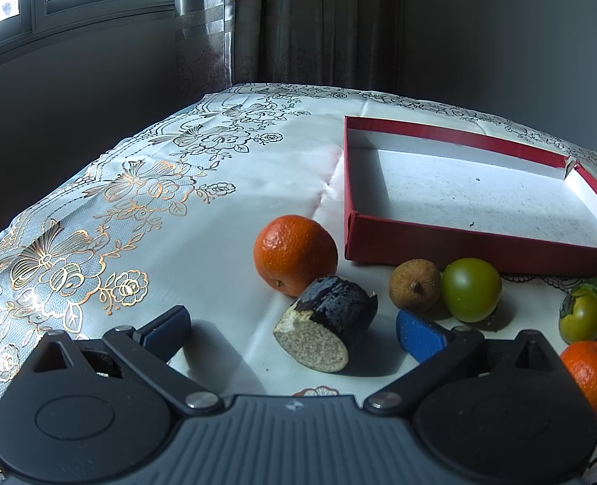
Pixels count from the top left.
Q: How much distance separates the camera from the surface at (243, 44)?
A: 59.2 centimetres
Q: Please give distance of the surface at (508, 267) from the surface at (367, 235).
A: 9.9 centimetres
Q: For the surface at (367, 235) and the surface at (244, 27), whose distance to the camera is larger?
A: the surface at (244, 27)
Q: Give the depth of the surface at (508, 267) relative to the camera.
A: 16.9 centimetres
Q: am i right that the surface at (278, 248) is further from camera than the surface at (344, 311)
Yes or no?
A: yes
